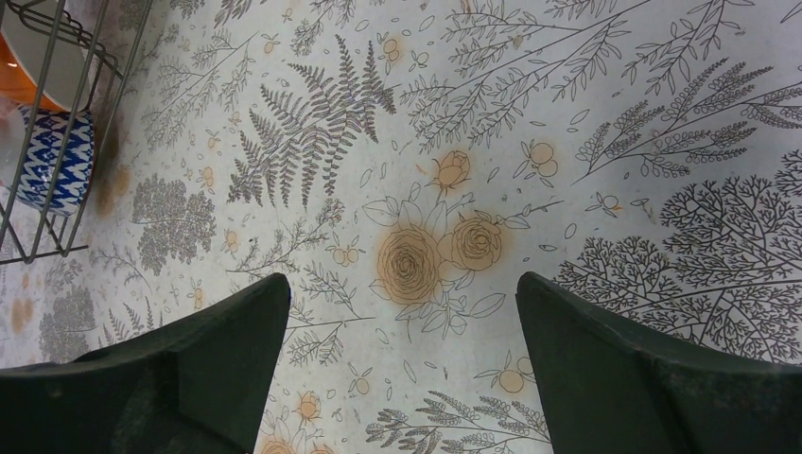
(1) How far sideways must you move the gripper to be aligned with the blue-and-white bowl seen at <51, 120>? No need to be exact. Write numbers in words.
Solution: thirty-one centimetres to the left
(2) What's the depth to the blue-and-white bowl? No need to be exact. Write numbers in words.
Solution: thirty-five centimetres
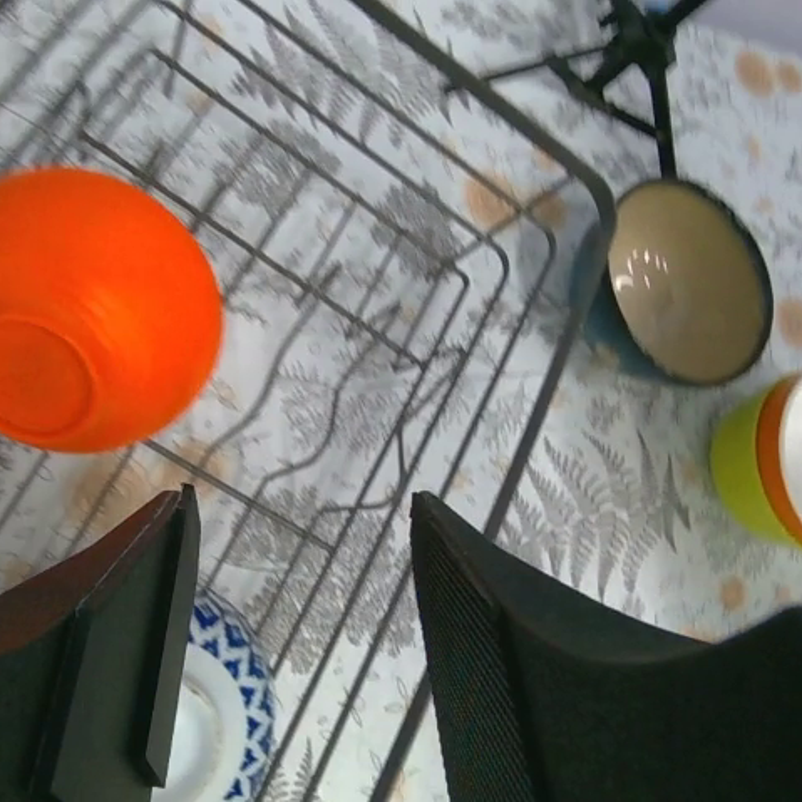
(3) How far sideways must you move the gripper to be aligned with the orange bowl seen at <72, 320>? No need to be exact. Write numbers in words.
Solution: seven centimetres to the left
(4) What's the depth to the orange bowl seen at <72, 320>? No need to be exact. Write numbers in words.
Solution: twenty-three centimetres
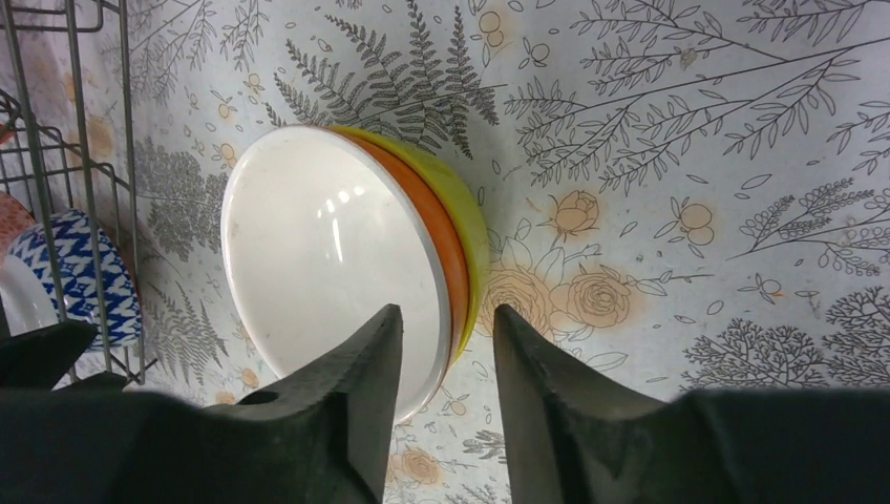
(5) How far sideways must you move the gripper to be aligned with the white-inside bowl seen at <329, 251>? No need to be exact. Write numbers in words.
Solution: six centimetres to the left
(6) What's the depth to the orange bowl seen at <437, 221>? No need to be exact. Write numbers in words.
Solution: fifteen centimetres
